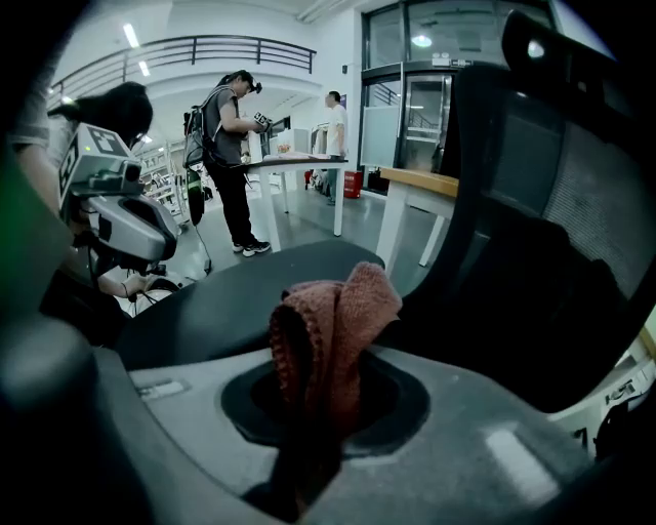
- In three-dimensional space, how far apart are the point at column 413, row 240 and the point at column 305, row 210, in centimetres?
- 157.4cm
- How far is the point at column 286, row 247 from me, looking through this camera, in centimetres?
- 145.1cm
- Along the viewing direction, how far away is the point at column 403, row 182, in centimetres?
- 29.3cm
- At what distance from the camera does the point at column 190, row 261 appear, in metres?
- 1.272m
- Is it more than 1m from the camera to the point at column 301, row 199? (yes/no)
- Yes
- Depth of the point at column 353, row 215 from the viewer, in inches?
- 83.2in
